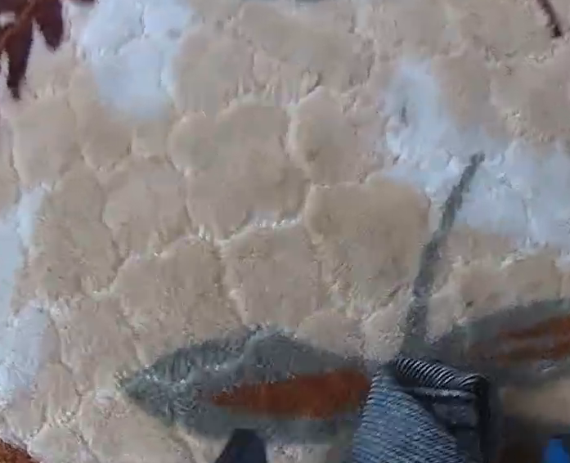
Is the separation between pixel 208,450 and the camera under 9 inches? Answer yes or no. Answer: yes
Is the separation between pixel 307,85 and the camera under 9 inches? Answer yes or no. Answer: yes
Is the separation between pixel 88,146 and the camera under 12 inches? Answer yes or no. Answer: yes
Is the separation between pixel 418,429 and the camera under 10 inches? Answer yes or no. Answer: yes
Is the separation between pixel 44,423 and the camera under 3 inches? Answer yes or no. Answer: no
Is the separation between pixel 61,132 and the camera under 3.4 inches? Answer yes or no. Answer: no
